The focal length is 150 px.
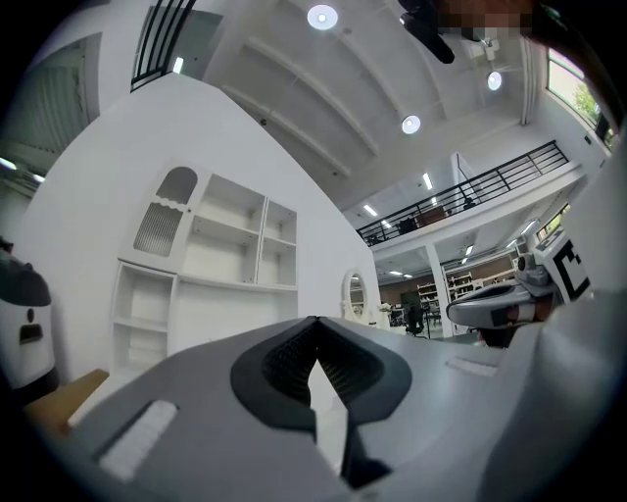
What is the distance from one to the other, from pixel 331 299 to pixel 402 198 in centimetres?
567.1

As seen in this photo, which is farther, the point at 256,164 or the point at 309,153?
the point at 309,153

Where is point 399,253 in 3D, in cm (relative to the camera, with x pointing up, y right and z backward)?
(-15.1, 229.7, -374.5)

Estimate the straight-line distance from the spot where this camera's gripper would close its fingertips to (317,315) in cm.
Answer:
128.7

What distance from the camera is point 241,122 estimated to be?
4.227 ft

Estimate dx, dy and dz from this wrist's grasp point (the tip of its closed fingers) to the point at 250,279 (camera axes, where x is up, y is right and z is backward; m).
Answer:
(-0.131, -0.383, -0.688)

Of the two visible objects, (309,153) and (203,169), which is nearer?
(203,169)

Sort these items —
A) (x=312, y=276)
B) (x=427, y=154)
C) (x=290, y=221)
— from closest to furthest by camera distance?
(x=290, y=221)
(x=312, y=276)
(x=427, y=154)

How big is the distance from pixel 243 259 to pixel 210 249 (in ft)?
0.762

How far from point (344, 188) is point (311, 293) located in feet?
16.717

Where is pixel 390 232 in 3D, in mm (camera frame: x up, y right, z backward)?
(463, 2285, -4222)

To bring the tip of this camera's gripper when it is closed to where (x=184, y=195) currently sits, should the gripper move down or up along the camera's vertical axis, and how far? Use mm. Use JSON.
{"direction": "up", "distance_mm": 323}

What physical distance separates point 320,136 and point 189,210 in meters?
4.867

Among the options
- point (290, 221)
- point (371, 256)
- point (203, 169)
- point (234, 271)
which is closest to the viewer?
point (203, 169)

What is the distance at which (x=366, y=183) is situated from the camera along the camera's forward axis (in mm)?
4943

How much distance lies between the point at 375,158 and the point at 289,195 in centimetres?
483.8

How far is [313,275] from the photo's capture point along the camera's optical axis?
54.22 inches

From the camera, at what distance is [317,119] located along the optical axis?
3533 mm

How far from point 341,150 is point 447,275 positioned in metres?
4.956

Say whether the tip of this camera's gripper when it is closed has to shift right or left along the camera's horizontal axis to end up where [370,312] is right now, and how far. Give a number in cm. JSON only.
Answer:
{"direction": "right", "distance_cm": 72.9}

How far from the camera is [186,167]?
61.1cm

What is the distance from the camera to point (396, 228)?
4.304 meters

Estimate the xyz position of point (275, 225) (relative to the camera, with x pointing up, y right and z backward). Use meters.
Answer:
(0.200, -0.346, -1.250)

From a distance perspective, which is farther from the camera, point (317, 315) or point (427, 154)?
point (427, 154)

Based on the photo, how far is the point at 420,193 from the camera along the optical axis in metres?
5.081

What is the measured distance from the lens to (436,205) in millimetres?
3444

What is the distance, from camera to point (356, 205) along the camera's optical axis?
532.0cm
